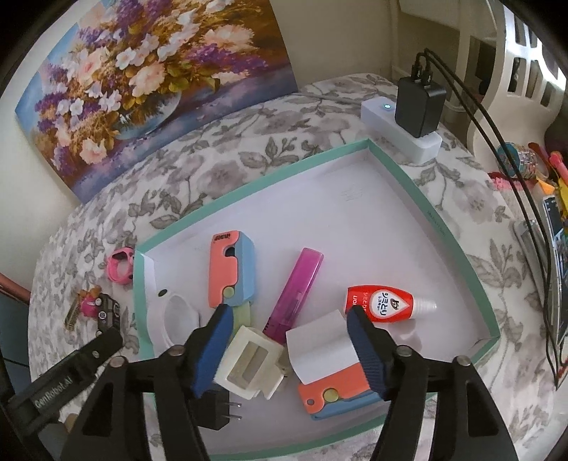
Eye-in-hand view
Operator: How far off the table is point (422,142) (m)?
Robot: 0.026
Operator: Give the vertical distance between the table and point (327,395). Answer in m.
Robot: 0.022
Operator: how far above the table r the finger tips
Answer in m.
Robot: 0.050
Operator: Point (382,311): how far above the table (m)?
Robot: 0.023
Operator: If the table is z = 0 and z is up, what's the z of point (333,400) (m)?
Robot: 0.022
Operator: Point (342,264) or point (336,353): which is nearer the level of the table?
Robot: point (342,264)
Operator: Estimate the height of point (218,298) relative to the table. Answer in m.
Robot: 0.022
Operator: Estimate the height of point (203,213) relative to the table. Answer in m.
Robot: 0.024
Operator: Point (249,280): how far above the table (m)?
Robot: 0.016
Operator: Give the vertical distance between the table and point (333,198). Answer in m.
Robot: 0.000
